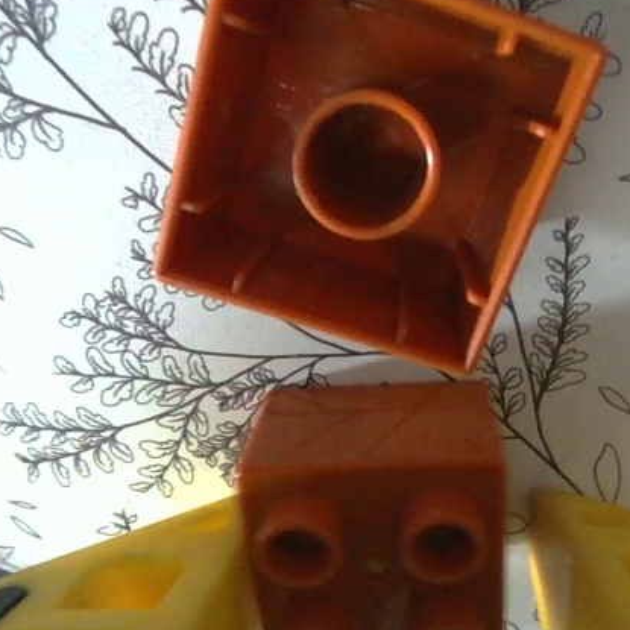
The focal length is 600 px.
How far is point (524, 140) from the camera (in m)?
0.066
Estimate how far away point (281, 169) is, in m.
0.073
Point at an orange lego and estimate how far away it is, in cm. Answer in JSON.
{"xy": [369, 149], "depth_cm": 7.0}
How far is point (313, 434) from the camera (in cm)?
7.5
